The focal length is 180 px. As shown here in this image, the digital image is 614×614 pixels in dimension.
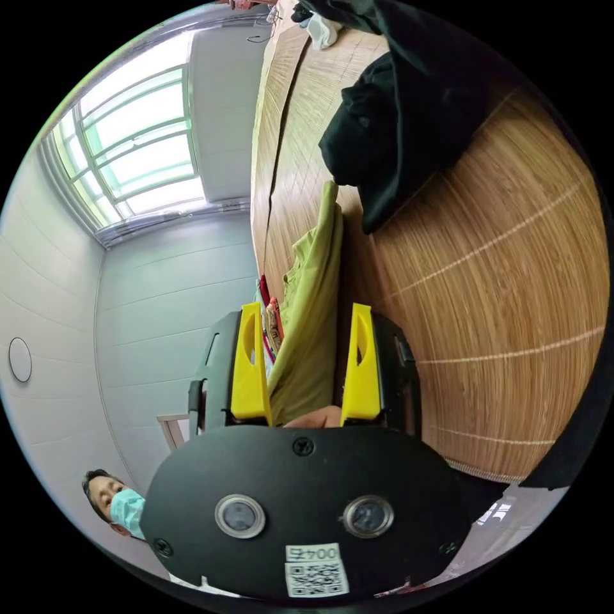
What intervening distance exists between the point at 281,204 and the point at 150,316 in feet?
6.751

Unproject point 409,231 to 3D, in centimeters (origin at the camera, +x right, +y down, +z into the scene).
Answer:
(8.0, -6.5, 12.1)

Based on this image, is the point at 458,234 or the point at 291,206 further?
the point at 291,206

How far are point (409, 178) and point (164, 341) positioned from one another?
2.245m

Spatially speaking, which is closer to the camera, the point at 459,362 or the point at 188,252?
the point at 459,362

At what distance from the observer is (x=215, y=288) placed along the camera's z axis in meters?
1.859

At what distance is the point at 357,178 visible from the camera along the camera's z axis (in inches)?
5.15

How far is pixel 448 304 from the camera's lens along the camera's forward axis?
0.341 feet

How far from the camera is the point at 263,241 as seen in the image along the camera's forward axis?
953 millimetres

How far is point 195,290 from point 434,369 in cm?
219.3

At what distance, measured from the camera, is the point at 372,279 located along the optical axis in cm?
18.3

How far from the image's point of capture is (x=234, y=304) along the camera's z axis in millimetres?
1899

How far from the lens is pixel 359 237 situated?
0.185 meters

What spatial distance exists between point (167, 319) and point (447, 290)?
2260 mm

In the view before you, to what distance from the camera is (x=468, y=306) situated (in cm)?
8.9

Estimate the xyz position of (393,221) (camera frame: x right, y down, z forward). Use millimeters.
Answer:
(73, -79, 134)

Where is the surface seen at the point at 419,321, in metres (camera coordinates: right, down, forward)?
(0.092, 0.007, 0.133)

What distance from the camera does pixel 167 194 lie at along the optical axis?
148.6 cm

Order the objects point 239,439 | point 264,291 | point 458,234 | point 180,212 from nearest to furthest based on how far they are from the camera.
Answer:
point 239,439 < point 458,234 < point 264,291 < point 180,212

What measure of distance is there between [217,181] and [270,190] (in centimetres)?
168.1

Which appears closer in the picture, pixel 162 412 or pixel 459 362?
pixel 459 362

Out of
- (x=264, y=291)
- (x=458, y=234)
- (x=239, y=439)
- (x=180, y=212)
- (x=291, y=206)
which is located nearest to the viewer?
(x=239, y=439)
